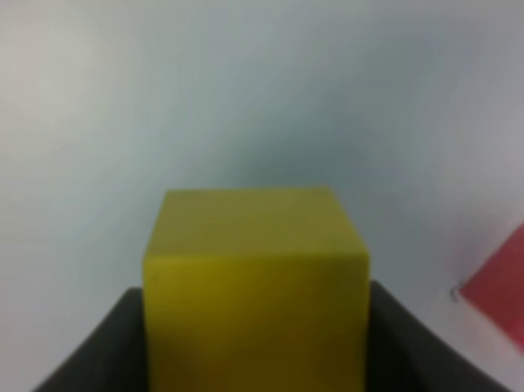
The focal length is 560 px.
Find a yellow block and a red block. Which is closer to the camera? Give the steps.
Yellow block: at (257, 274), depth ≈ 10.5 cm
Red block: at (493, 290), depth ≈ 24.7 cm
Comparison: 10.5 < 24.7
Closer to the camera: yellow block
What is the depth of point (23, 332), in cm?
23.3
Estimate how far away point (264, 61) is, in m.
0.224
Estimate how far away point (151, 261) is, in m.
0.104
